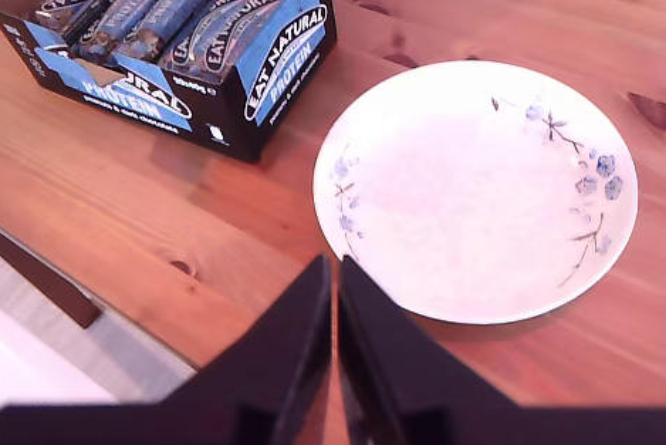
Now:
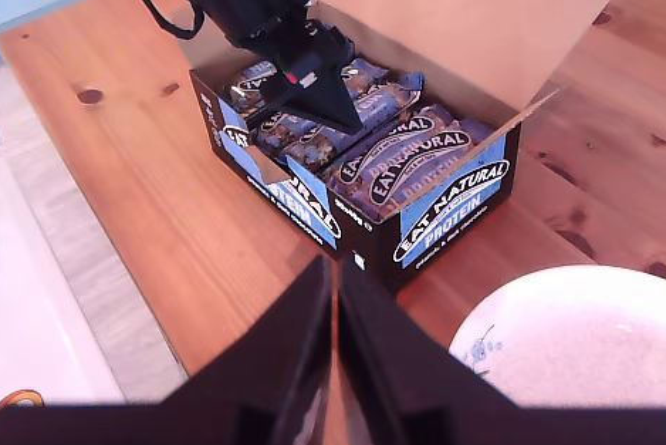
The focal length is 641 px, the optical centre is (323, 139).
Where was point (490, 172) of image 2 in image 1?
[311, 19]
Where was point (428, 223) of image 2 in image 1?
[268, 78]
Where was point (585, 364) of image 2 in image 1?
[430, 151]
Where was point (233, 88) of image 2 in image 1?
[38, 12]
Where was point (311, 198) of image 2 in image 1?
[151, 88]
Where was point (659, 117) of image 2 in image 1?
out of view
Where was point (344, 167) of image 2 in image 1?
[174, 51]
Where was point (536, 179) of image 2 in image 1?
[356, 21]
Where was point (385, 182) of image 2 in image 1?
[217, 50]
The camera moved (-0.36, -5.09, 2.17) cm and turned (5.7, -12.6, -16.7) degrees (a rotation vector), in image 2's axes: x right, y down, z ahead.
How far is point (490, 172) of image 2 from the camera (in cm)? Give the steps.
Same point in image 1: (311, 19)
Lens distortion: small
Without the rotation = (311, 19) rotated by (-5.7, 12.6, 16.7) degrees = (478, 103)
Parallax in y = 103 - 172 = -69 px
Pixels from centre = 103 - 139 = -36 px
Depth = (focal length * move down - pixels from centre * move ahead) / parallax = (641 * (-5.09) - (-36) * 2.17) / (-69) = (-3262.69 - (-78.12)) / (-69) = -3184.57 / (-69) = 46.2 cm
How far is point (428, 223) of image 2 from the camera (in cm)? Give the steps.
Same point in image 1: (268, 78)
Lens distortion: small
Without the rotation = (268, 78) rotated by (-5.7, 12.6, 16.7) degrees = (418, 148)
Parallax in y = 148 - 223 = -75 px
Pixels from centre = 148 - 139 = 9 px
Depth = (focal length * move down - pixels from centre * move ahead) / parallax = (641 * (-5.09) - 9 * 2.17) / (-75) = (-3262.69 - 19.53) / (-75) = -3282.22 / (-75) = 43.8 cm
